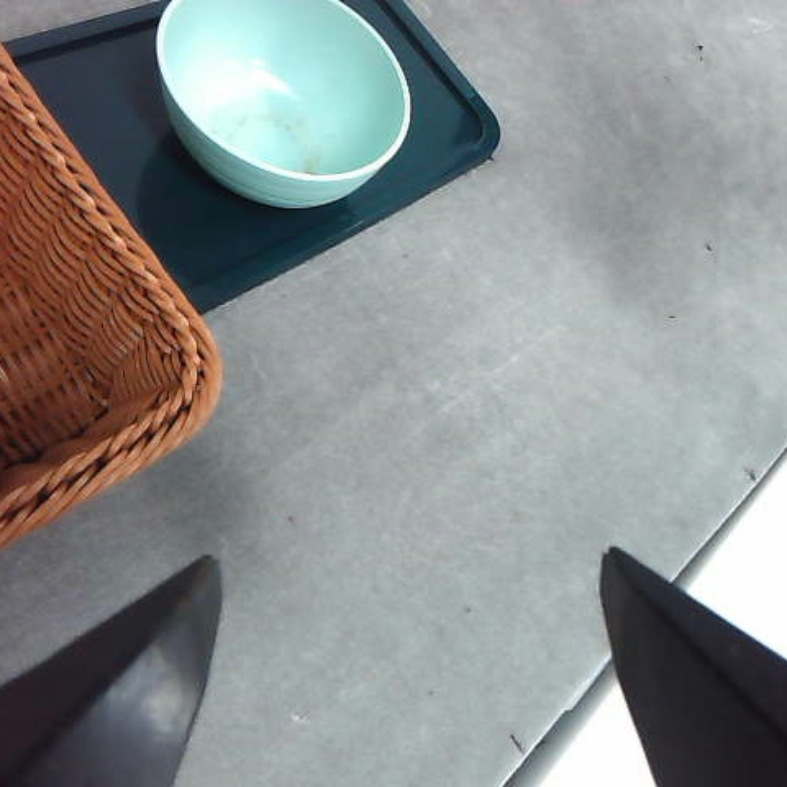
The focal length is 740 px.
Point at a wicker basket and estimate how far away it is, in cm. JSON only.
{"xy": [94, 356], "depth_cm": 30.9}
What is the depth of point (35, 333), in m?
0.313
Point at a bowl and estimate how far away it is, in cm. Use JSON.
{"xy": [287, 94], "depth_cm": 41.3}
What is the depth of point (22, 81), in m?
0.293
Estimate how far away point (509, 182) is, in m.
0.462
